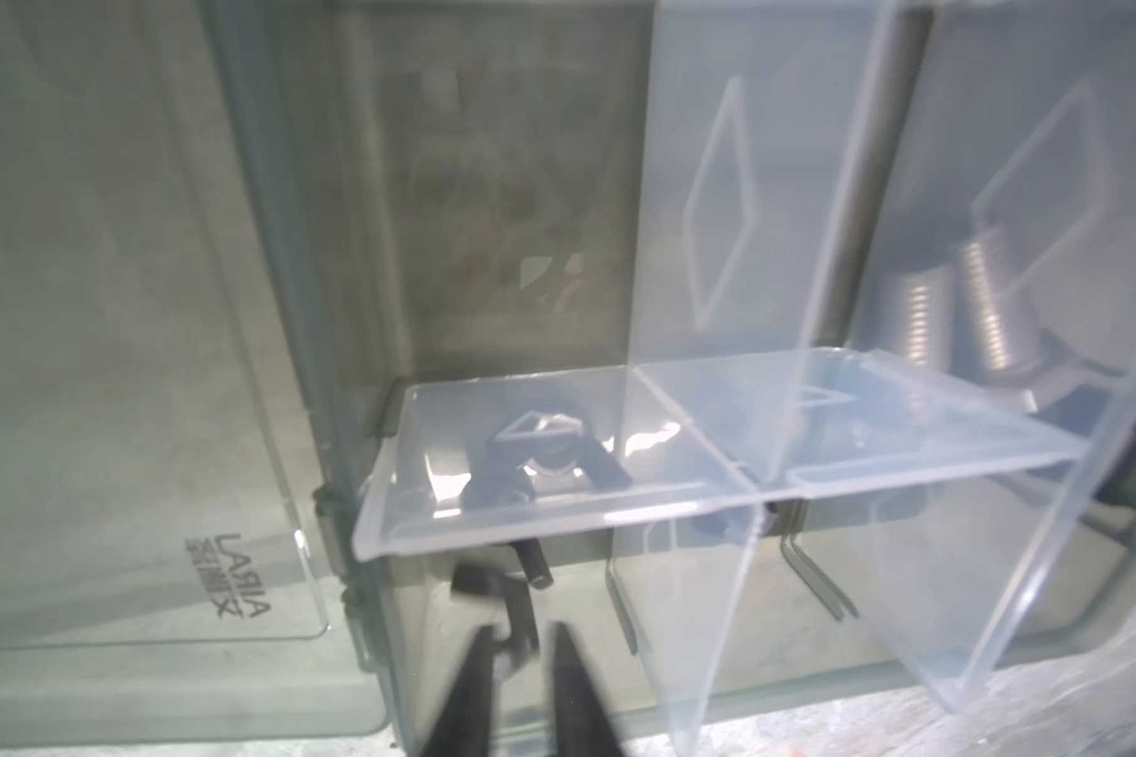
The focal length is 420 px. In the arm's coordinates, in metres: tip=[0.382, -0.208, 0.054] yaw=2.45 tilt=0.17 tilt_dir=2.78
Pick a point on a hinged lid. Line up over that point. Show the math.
Hinged lid: pixel (102, 328)
Going straight down, the gripper lands at: (497, 516)
Offset right in the image ≈ -0.090 m
Offset up in the image ≈ 0.060 m
Image right, in the arm's axes = (cos(yaw), sin(yaw)) = (cos(2.45), sin(2.45)) = (-0.770, 0.638)
Image up, in the arm's axes = (-sin(yaw), cos(yaw)) = (-0.638, -0.770)
Move = offset right × image right + offset up × image up = -0.090 × (-0.770, 0.638) + 0.060 × (-0.638, -0.770) = (0.031, -0.104) m
Target = tip + move = (0.382, -0.208) + (0.031, -0.104) = (0.413, -0.312) m
Distance to move = √(0.031² + (-0.104)²) = 0.109 m
Lined up to begin with (within 0.02 m)? 0.109 ≥ 0.02, so no
